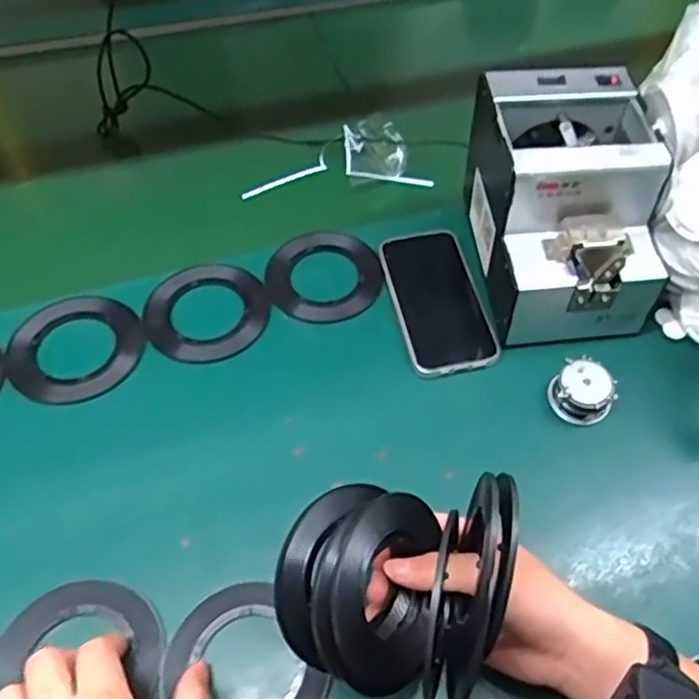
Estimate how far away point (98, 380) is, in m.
0.542
